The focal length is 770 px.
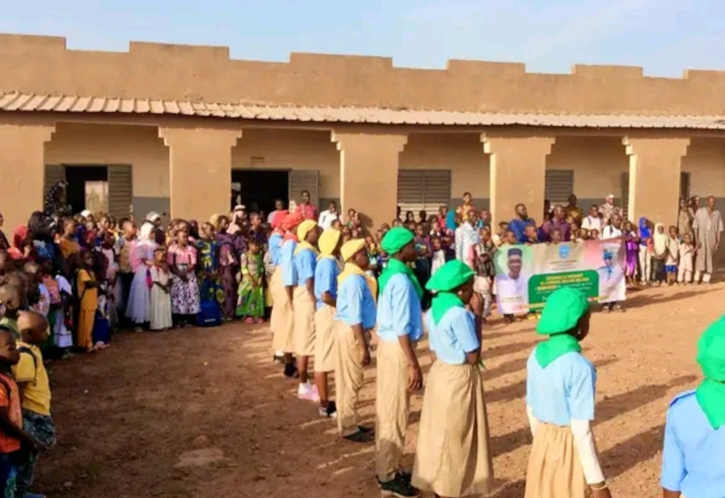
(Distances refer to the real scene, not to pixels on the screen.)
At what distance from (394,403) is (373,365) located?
378 centimetres

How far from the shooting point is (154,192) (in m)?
15.2

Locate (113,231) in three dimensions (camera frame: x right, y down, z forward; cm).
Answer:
(-368, -26, 1158)

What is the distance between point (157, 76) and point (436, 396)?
39.9 ft

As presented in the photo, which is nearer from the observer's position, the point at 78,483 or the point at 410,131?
the point at 78,483

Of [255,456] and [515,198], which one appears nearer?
[255,456]

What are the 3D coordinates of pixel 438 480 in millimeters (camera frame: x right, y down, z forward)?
(425, 1294, 4273)

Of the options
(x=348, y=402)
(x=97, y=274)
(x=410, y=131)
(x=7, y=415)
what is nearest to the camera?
(x=7, y=415)

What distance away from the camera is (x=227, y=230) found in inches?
481

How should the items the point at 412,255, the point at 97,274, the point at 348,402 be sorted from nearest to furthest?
the point at 412,255, the point at 348,402, the point at 97,274

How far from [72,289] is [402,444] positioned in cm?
565

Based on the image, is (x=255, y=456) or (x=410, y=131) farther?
(x=410, y=131)

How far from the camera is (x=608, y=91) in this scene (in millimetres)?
17365

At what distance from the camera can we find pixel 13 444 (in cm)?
423

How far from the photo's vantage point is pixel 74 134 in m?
14.8

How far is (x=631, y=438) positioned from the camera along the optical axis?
6198 millimetres

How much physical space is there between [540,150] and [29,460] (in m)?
12.4

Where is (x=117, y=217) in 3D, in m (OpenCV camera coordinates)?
(-4.68, -0.61, 14.96)

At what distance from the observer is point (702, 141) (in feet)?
60.4

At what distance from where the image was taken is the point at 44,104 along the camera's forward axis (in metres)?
13.3

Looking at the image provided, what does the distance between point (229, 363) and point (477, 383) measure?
521 cm

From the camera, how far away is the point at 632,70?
17507 mm

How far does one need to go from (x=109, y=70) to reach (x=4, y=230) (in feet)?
12.1
